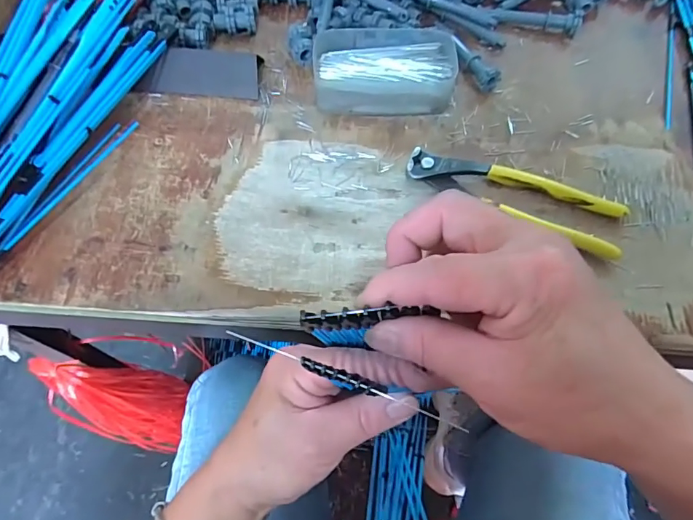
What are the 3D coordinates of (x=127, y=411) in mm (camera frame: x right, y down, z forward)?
(-267, 186, 565)

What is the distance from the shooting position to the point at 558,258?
15.1 centimetres

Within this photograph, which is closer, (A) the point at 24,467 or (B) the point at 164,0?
(B) the point at 164,0

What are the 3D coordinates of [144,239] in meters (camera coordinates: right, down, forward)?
(-0.150, -0.015, 0.343)

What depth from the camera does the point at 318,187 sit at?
367 mm

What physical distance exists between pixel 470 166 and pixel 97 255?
0.289 meters

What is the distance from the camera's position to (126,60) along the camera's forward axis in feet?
1.239

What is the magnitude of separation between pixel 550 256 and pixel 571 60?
376 mm

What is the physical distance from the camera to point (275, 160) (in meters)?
0.379

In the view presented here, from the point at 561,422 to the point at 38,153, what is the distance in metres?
0.377

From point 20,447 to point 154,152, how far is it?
0.999m

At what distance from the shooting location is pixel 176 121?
39.9cm

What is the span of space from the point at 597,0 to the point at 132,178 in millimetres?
473

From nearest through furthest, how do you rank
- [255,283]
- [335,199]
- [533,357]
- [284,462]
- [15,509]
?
[533,357]
[284,462]
[255,283]
[335,199]
[15,509]

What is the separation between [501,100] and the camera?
41.1cm

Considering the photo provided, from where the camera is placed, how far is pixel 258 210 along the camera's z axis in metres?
0.357

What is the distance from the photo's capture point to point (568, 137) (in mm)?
395

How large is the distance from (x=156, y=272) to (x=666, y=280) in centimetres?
36.8

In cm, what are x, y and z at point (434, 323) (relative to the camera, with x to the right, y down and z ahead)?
(3.4, 2.5, 17.9)

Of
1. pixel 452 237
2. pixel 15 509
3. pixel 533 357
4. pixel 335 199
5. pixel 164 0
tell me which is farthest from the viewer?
pixel 15 509

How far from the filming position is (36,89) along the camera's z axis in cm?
34.0

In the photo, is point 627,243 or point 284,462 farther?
point 627,243
